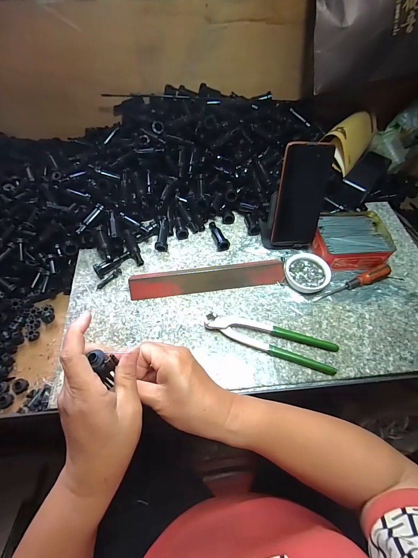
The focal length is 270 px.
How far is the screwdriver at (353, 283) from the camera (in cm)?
46.4
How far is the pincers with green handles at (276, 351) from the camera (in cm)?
41.4
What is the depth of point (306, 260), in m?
0.457
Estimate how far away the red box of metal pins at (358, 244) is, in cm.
50.0
